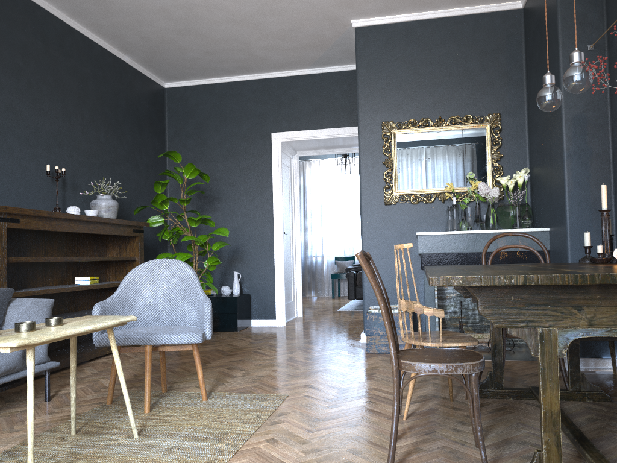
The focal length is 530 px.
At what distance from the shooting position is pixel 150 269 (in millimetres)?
3233

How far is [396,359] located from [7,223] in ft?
9.05

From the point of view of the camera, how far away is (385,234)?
4.92m

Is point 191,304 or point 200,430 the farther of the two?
point 191,304

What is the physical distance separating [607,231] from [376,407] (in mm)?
1501

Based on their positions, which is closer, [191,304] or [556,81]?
[191,304]

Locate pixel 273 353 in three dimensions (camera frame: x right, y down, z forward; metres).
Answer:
(-0.29, 0.95, 4.46)

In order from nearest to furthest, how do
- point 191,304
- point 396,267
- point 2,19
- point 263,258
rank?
point 396,267, point 191,304, point 2,19, point 263,258

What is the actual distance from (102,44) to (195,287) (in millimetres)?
3406

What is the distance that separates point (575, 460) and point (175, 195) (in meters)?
5.46

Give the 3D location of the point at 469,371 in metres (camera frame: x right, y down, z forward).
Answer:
(0.57, 0.47, 1.91)

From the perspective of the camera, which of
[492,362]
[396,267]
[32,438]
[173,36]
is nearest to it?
[32,438]

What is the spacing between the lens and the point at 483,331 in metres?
4.69

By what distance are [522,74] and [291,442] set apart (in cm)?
389

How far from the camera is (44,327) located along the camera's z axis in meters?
2.12

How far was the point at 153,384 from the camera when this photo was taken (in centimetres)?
344

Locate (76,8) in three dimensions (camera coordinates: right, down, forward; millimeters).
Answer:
(-2009, -2004, 4620)

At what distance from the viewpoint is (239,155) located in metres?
6.43

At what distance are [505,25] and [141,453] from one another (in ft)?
14.8

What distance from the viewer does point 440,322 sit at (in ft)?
8.23

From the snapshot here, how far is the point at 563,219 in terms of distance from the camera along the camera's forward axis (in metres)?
3.67

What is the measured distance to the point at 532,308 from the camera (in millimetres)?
1746

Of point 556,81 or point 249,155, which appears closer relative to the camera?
point 556,81
